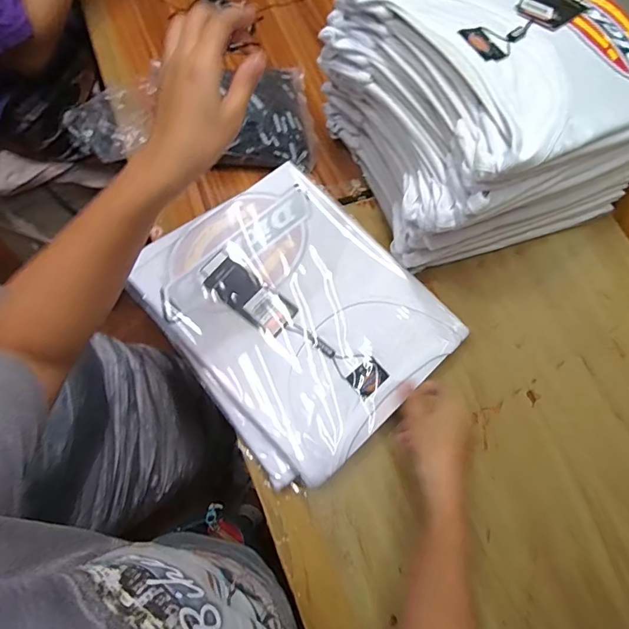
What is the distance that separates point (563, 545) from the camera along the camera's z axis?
0.469 metres

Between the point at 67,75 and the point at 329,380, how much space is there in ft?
2.385

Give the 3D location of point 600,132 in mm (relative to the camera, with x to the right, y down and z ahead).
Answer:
(273, -174, 401)

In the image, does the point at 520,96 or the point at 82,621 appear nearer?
the point at 82,621

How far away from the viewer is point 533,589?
1.485 feet

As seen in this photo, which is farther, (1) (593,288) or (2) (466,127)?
(1) (593,288)

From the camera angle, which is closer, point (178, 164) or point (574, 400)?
point (178, 164)

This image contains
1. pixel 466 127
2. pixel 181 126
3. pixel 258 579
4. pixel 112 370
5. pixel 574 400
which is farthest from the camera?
pixel 112 370

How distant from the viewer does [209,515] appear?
530 mm

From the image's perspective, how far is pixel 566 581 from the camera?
0.458 m

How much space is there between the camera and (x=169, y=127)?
289mm

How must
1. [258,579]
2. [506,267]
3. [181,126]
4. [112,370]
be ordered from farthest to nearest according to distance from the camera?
[112,370] → [506,267] → [258,579] → [181,126]

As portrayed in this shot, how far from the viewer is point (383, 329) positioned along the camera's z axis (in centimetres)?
49.3

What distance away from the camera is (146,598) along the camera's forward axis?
24.2cm

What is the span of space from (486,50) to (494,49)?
1.1cm

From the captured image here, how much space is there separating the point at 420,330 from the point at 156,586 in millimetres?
357

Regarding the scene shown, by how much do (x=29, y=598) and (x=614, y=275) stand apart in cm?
69.2

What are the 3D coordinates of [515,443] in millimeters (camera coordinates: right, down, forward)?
(239, 153, 500)

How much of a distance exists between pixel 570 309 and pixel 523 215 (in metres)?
0.149

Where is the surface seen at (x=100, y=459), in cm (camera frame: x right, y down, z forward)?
(-31.8, 21.4, 62.3)

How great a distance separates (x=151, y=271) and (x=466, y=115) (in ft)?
1.216

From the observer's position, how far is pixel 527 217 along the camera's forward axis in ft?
1.757

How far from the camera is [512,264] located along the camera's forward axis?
58.1 centimetres
